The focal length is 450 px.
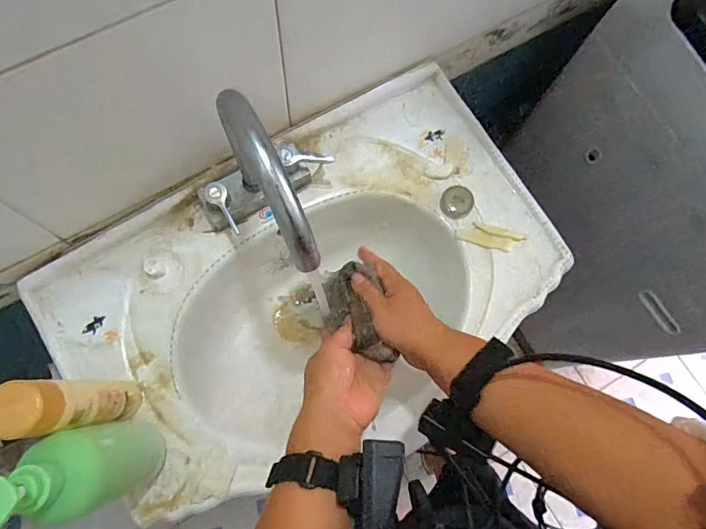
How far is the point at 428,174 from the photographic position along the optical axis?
2.095ft

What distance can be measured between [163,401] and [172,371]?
0.037 meters

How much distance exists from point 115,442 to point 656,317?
2.870ft

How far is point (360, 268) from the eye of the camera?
48.6 centimetres

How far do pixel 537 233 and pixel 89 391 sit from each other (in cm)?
56.6

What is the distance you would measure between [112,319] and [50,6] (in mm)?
368

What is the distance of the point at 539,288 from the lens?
0.600m

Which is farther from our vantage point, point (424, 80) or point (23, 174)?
point (424, 80)

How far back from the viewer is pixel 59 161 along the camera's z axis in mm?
483

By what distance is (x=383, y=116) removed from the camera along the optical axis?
25.59 inches

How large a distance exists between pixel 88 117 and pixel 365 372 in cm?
41.6

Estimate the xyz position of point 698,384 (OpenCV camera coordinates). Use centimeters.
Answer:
(104.8, 36.5, 140.8)

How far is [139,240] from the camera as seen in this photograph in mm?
580

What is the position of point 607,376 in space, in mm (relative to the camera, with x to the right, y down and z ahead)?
(760, 336, 1377)

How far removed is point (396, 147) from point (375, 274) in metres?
0.247

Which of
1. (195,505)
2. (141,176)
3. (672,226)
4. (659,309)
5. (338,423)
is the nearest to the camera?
(338,423)

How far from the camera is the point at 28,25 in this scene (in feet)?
1.559

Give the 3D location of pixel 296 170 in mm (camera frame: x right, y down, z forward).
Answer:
(-74, -121, 583)

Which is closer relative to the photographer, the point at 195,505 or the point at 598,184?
the point at 195,505

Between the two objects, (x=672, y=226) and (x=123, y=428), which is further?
(x=672, y=226)

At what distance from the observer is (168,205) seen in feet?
1.938

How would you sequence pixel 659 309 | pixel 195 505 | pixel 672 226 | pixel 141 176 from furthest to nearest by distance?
1. pixel 659 309
2. pixel 672 226
3. pixel 141 176
4. pixel 195 505

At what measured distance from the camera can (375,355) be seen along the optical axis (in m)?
0.444
